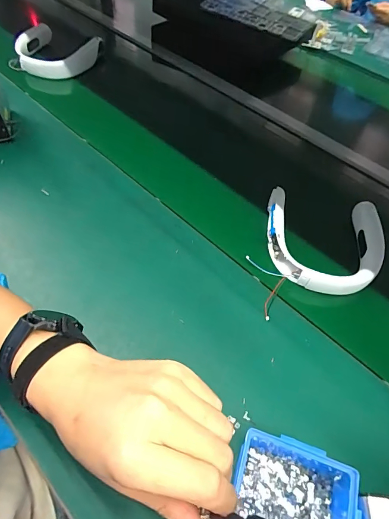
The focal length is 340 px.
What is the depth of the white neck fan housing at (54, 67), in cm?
90.1
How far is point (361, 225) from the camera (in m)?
0.558
